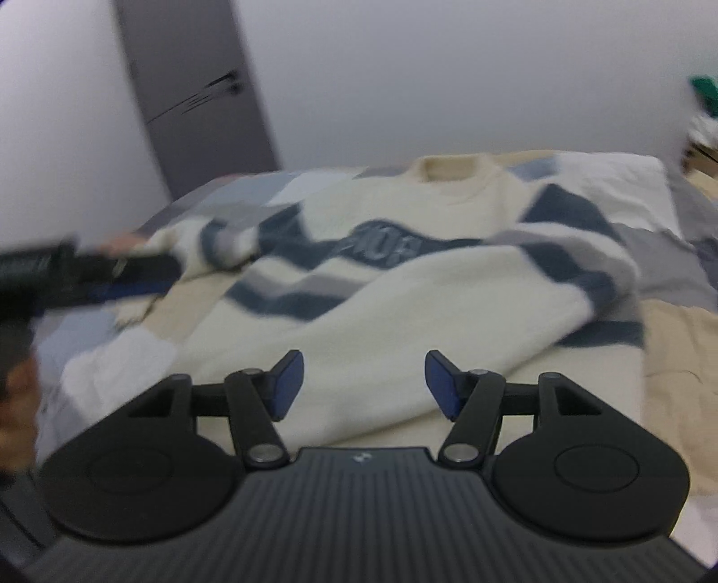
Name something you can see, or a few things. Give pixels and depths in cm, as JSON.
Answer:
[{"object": "grey door", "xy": [192, 89], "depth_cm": 125.6}]

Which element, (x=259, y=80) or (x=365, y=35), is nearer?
(x=365, y=35)

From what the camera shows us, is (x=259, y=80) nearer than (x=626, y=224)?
No

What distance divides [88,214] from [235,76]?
3.524 ft

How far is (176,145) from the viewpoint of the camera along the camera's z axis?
1498 mm

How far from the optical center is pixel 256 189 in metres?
0.803

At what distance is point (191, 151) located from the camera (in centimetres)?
148.6

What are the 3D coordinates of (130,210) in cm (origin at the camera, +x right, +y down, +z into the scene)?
(-137.7, -43.9, 156.5)

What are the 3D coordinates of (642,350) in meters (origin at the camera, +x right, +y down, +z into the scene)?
(0.244, 0.057, 0.218)

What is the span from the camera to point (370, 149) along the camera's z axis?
4.000 feet

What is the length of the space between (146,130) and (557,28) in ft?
6.746

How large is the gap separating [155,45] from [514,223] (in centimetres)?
188.1

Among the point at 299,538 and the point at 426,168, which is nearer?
the point at 299,538

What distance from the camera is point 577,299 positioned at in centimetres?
24.3

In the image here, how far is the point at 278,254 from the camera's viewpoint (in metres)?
0.412

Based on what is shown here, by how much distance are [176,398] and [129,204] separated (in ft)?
6.694

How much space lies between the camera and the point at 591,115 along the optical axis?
2.671ft

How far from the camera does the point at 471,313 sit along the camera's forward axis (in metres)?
0.264
